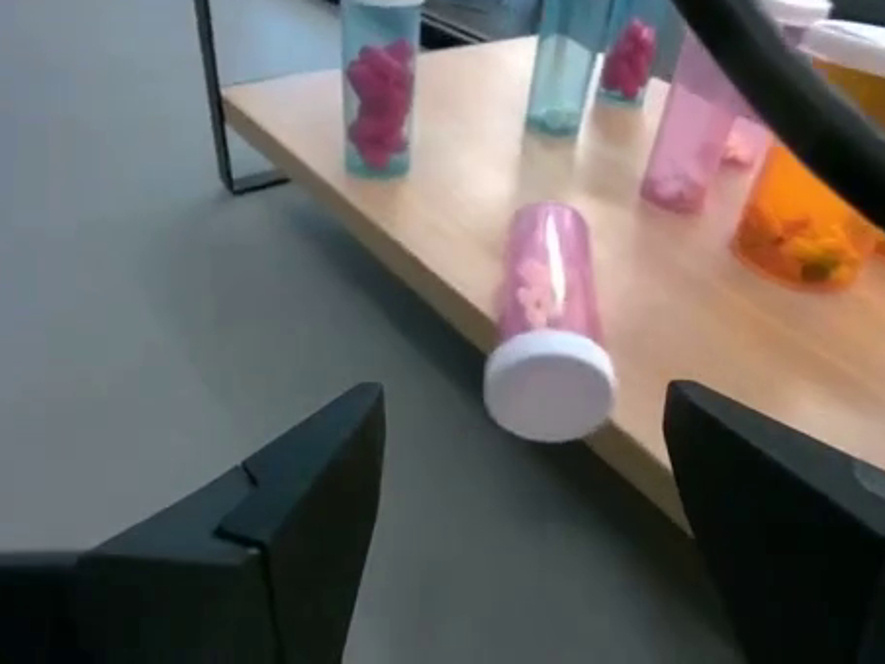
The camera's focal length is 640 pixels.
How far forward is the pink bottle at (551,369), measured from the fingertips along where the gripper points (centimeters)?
1.7
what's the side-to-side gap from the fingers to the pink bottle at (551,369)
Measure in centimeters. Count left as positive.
-0.3
